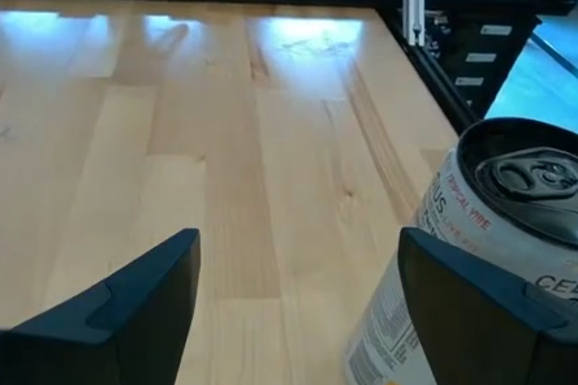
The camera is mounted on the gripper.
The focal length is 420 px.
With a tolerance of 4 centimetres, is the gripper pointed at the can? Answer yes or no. No
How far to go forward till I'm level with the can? 1 centimetre
